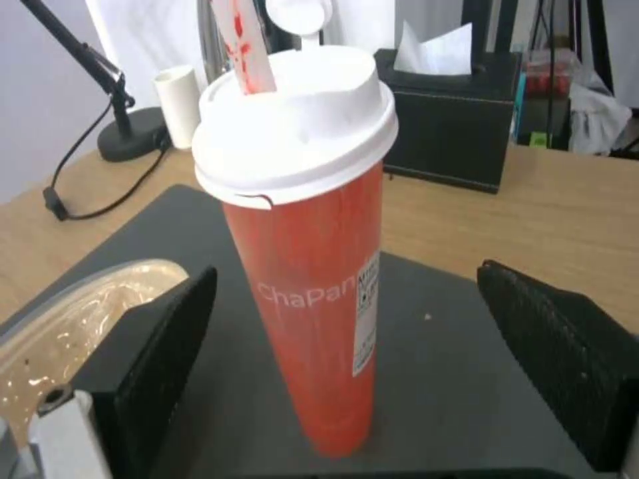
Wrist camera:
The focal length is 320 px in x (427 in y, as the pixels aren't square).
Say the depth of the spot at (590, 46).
1.954 metres

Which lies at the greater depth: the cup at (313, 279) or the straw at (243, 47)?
the cup

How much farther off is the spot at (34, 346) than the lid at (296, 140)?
0.134 metres

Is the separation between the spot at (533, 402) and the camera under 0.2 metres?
no

